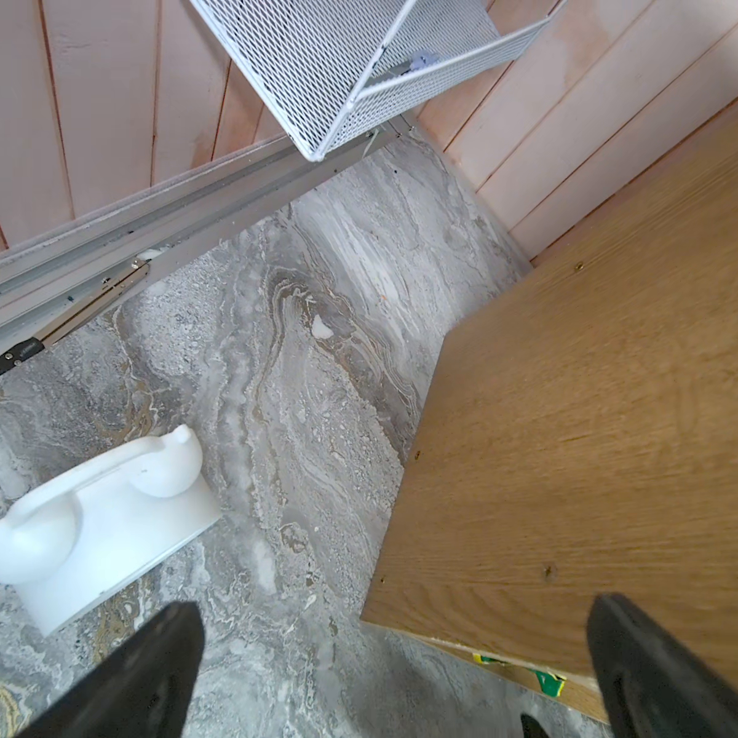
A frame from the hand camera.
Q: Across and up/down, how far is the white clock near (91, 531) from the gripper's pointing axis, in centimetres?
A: left 12.4 centimeters / down 4.0 centimeters
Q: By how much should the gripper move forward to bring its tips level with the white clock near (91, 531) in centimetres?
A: around 6.2 centimeters
